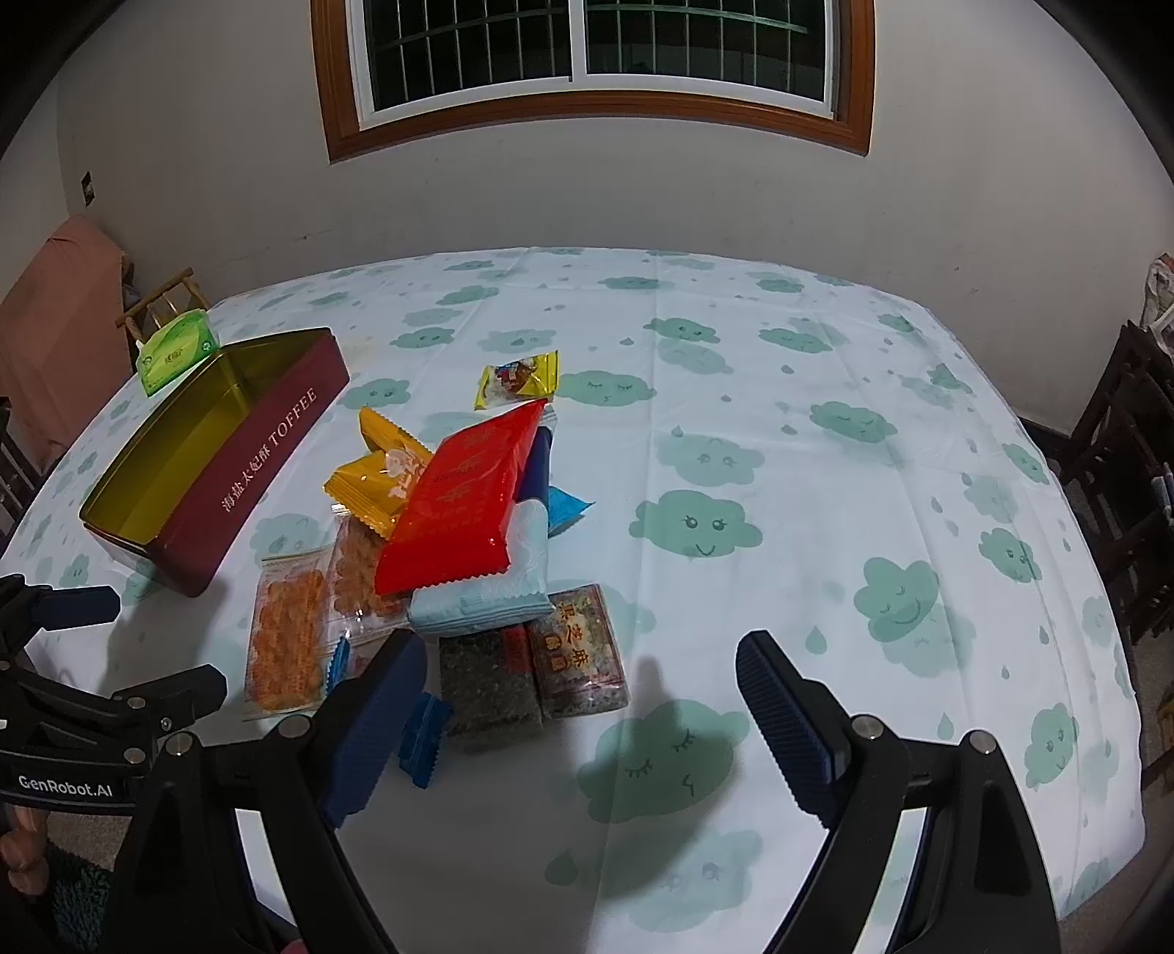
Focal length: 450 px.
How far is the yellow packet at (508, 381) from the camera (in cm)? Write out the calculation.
Real size ≈ 5.7 cm
Opposite edges: (478, 387), (558, 373)
Size in the image = sqrt((558 - 478)^2 + (387 - 373)^2) = 81 px
Depth = focal length * real size / size in the image = 450 * 5.7 / 81 = 31.7 cm
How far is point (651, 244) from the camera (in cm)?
107.0
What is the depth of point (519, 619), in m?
0.149
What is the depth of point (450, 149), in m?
0.920
